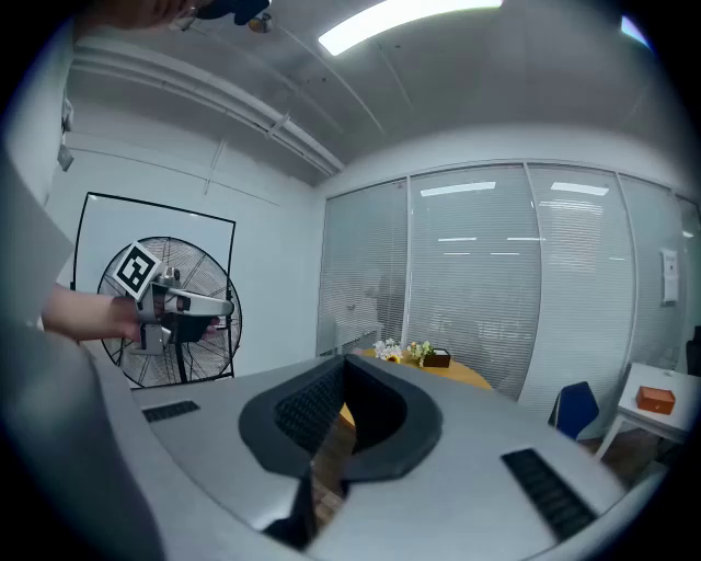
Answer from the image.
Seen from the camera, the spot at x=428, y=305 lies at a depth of 134 centimeters.
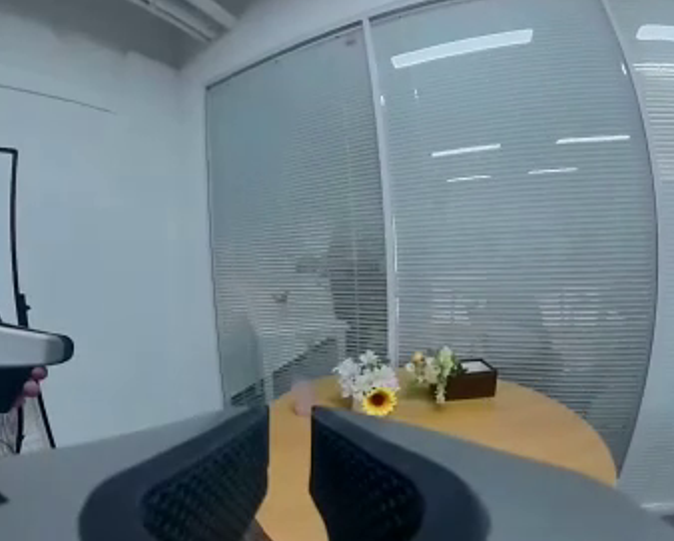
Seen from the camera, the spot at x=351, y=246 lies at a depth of 141 centimeters.
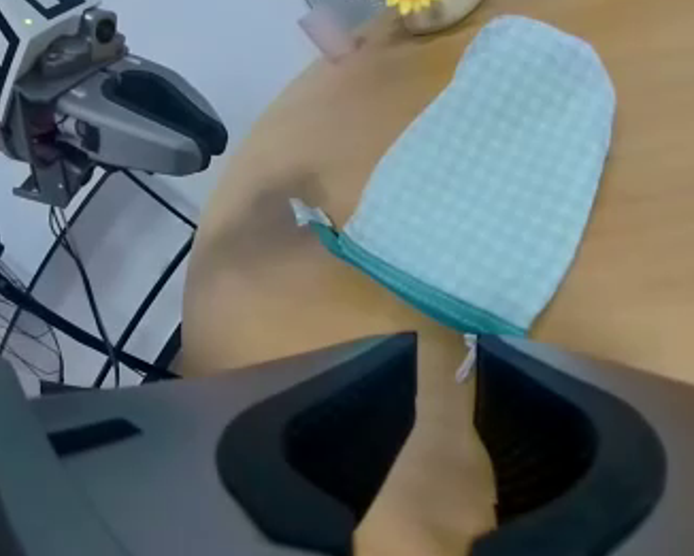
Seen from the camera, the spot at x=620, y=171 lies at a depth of 13 centimeters.
